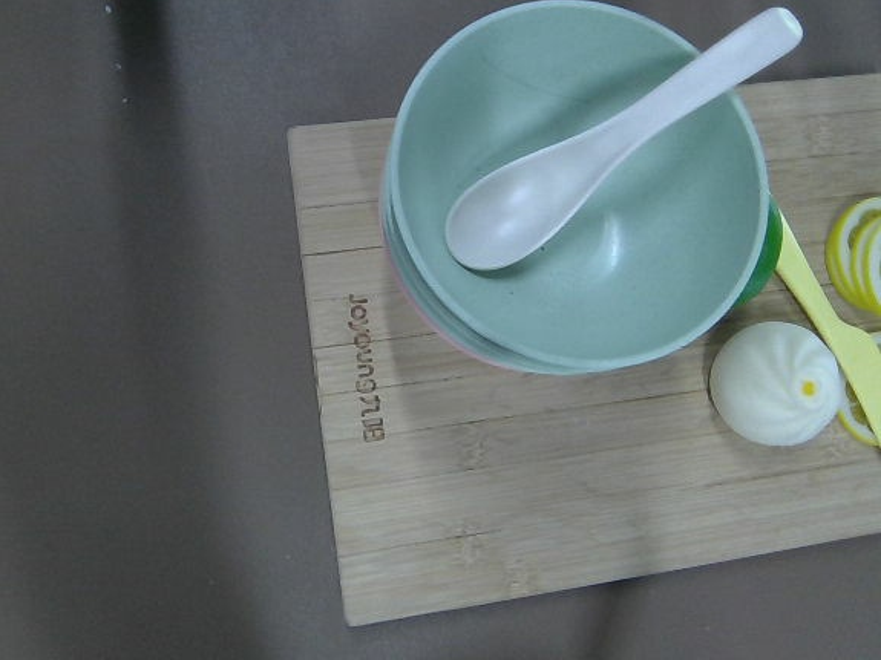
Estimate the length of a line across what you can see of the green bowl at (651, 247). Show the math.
Real size ≈ 13.4 cm
Edges: (444, 44), (707, 327)
Size in the image = √((707 - 444)² + (327 - 44)²) = 386 px
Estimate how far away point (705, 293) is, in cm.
25.6
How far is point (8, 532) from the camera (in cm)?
32.6
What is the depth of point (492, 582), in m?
0.34
